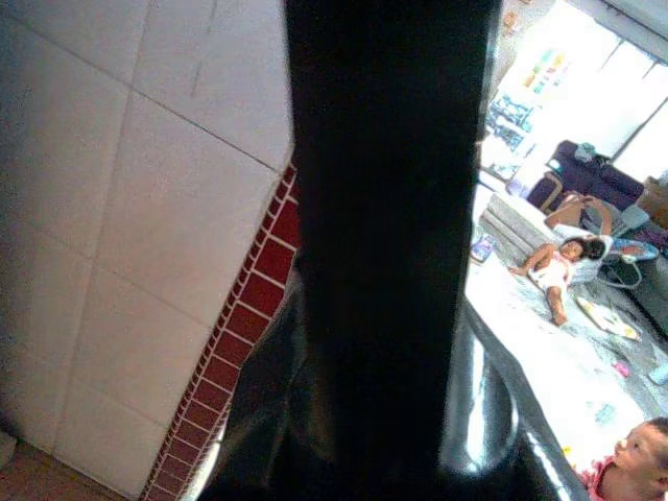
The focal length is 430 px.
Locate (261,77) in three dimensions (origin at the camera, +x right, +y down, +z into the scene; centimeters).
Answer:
(-7.2, -16.6, 40.8)

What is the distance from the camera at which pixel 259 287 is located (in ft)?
1.654

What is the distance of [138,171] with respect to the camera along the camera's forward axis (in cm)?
49.0

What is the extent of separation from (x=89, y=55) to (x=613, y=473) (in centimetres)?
137.9

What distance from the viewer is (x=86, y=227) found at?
54.3 cm

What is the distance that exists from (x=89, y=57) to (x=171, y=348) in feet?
1.215

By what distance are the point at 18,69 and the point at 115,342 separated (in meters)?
0.368

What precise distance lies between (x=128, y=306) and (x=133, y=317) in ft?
0.060

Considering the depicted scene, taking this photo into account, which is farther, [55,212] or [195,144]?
[55,212]

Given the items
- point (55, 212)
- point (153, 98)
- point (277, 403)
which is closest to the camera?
point (277, 403)

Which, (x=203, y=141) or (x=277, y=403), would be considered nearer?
(x=277, y=403)

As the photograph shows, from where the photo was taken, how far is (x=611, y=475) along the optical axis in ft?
3.522

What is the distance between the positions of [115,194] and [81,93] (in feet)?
0.380

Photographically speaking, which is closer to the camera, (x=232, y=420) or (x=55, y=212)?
(x=232, y=420)

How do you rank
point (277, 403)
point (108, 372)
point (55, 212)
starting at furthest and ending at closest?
point (108, 372) → point (55, 212) → point (277, 403)

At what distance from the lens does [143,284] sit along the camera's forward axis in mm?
559

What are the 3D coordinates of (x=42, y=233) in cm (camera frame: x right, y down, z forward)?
(-39.2, -2.3, 56.6)

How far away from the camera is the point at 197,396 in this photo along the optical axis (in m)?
0.613

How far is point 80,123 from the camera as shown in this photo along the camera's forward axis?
0.482 metres

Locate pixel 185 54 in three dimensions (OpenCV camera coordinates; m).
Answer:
(-0.149, -0.193, 0.419)

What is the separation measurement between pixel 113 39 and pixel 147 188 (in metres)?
0.157

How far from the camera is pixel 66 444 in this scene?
775 millimetres

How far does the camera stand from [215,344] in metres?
0.563
